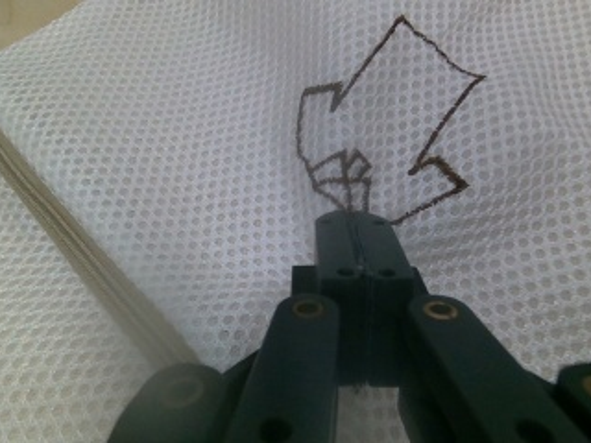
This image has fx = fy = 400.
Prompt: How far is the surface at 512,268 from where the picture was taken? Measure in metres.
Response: Roughly 0.089 m.

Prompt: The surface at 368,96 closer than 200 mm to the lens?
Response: Yep.

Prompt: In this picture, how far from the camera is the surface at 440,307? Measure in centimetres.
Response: Roughly 7.0 cm.

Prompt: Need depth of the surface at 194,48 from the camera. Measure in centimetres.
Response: Roughly 15.5 cm.

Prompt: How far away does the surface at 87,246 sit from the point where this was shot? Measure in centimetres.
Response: Roughly 10.5 cm.

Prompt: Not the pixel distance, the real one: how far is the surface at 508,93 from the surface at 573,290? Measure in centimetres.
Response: Roughly 5.5 cm.

